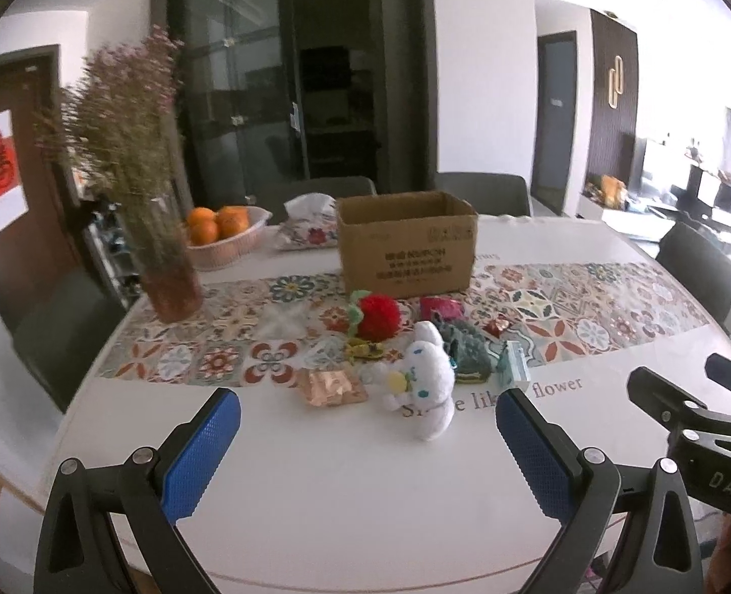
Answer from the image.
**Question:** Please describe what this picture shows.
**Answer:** The picture shows robotic gripper fingers in front of a dining table that holds a cardboard box, several small plush-like items, a basket of orange fruit and a vase of dried flowers.

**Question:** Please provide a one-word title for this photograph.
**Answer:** Tabletop

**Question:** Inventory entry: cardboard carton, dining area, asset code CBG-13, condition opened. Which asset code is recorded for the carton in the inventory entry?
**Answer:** The recorded asset code is CBG-13.

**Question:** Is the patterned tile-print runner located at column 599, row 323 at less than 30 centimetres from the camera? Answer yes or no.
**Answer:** No

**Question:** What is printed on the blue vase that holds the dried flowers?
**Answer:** The vase holding the dried flowers is not blue; it is transparent glass.

